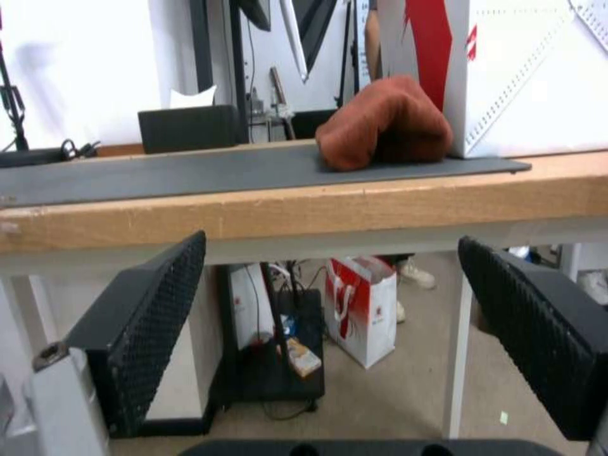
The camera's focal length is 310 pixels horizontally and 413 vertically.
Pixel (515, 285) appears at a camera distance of 9.5 cm.
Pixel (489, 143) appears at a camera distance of 29.6 cm.
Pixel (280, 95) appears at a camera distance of 266.6 cm.
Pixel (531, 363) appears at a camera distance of 9.1 cm.
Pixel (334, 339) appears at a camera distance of 147.4 cm.
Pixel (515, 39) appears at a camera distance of 28.1 cm.
